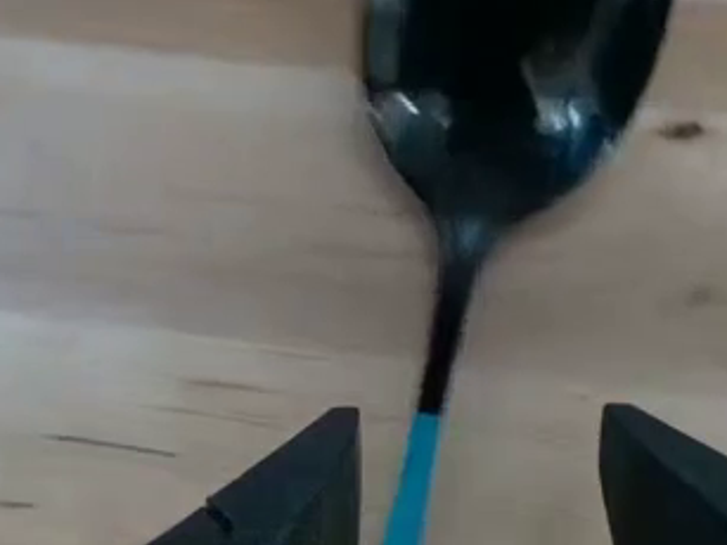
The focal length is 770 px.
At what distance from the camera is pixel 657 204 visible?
0.119 metres

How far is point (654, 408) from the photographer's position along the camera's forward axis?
122 millimetres

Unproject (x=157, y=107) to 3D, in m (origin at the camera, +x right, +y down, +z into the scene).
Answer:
(-0.033, -0.026, 0.126)

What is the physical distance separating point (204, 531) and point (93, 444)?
0.237 ft

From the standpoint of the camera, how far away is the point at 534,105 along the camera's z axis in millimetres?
115

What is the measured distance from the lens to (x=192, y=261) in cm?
12.8

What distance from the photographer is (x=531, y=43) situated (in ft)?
0.375

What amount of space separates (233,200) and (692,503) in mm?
82

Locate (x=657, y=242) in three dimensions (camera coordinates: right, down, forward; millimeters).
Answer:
(47, -5, 120)

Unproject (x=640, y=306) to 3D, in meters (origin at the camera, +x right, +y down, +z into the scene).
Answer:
(0.045, 0.006, 0.121)

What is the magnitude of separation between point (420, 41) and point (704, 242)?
0.054 meters

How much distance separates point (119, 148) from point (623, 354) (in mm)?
88

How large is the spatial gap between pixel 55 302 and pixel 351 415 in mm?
59

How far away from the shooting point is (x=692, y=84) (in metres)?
0.117

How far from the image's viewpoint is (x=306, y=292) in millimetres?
126

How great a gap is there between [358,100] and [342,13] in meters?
0.014

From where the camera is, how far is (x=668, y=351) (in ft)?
0.398

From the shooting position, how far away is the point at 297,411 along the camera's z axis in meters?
0.128
